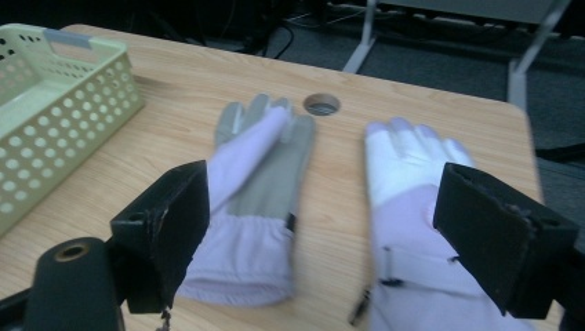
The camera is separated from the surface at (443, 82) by 57.4 in.
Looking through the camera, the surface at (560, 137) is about 47.1 in away.
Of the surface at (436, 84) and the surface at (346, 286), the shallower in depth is the surface at (346, 286).
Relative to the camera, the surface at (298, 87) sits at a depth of 17.0 in.
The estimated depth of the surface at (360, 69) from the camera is 60.4 in.
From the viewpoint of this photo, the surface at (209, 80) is 17.6 in away.
